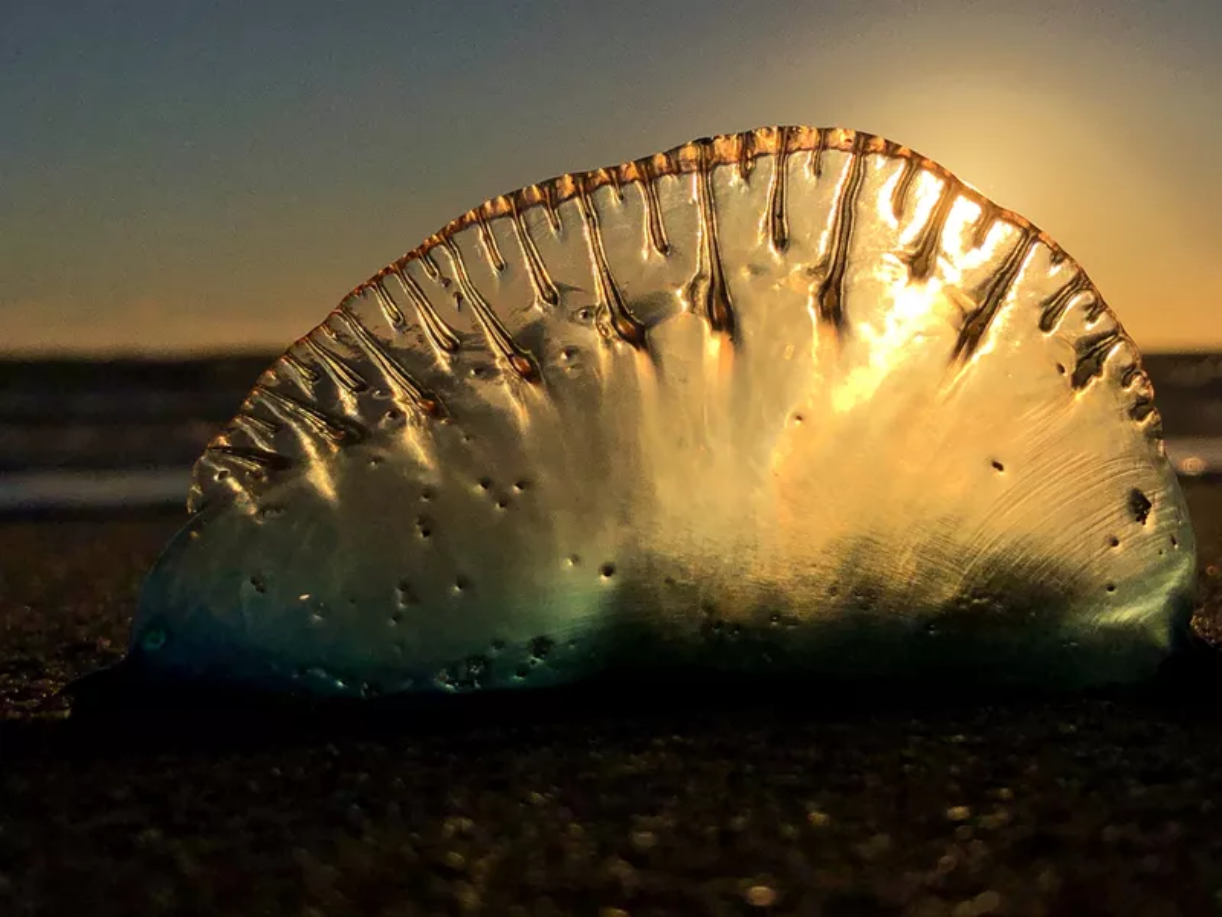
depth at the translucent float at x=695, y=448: 25.5 cm.
